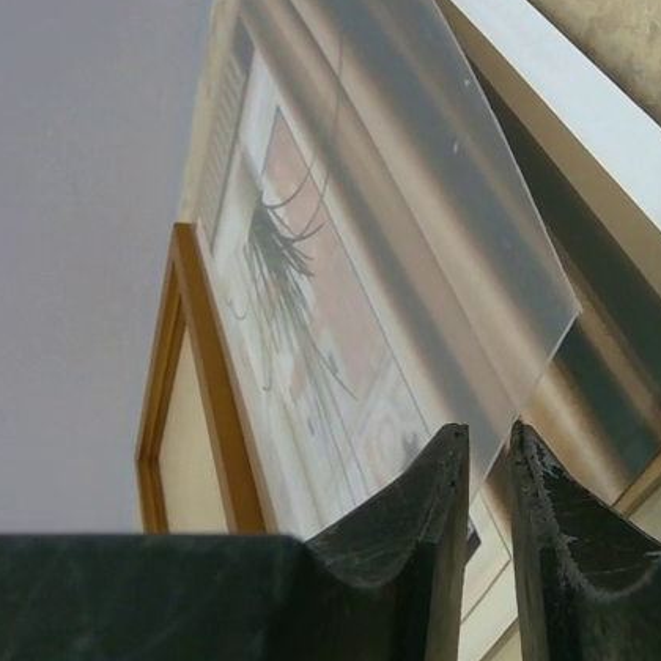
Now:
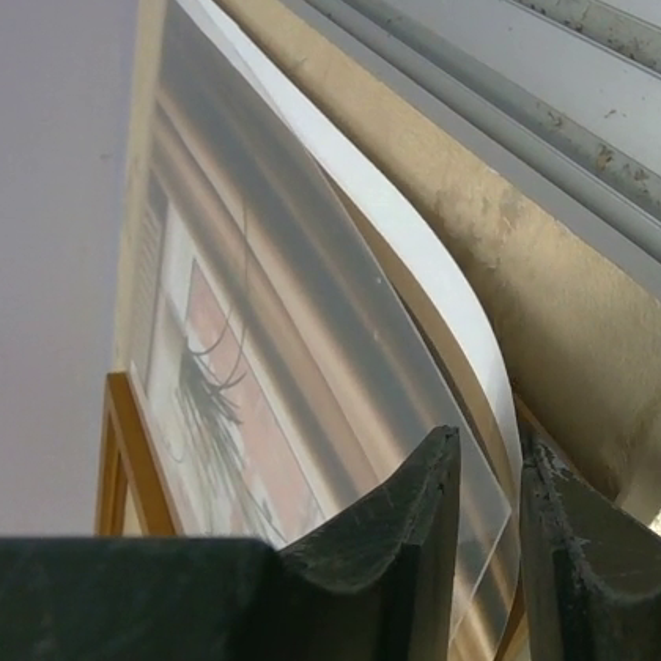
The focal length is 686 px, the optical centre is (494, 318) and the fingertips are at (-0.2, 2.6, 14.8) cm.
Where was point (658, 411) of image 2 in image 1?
out of view
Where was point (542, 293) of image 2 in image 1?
out of view
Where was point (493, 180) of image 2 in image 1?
out of view
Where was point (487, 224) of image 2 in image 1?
[651, 54]
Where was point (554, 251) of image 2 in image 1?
out of view
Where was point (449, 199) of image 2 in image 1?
[605, 25]
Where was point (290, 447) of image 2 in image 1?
[367, 298]
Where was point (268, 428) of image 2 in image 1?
[344, 280]
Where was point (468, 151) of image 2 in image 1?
out of view
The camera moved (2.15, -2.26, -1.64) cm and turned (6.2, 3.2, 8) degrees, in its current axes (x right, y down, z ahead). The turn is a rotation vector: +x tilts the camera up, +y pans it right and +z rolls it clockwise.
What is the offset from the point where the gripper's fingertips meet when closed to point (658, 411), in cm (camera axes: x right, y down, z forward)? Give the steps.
Same point in image 1: out of view, so can't triangulate
Depth by eye ≈ 14.1 cm
Right of the camera = (x - centre x) · depth / focal length = (658 - 494) · 14.1 / 686 = 3.4 cm
Down from the camera = (y - centre y) · depth / focal length = (411 - 318) · 14.1 / 686 = 1.9 cm
From the fingertips = (right, down, depth) - fingertips = (3.4, 1.9, 14.1) - (-0.2, 2.6, 14.8) = (3.6, -0.7, -0.7) cm
Would closing now pinch that exact spot? maybe
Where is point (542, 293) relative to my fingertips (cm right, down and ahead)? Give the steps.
Same point in image 1: out of view, so can't triangulate
Depth by eye ≈ 16.6 cm
Right of the camera = (x - centre x) · depth / focal length = (542 - 494) · 16.6 / 686 = 1.2 cm
Down from the camera = (y - centre y) · depth / focal length = (293 - 318) · 16.6 / 686 = -0.6 cm
From the fingertips = (right, down, depth) - fingertips = (1.2, -0.6, 16.6) - (-0.2, 2.6, 14.8) = (1.4, -3.2, 1.8) cm
Would closing now pinch that exact spot? no
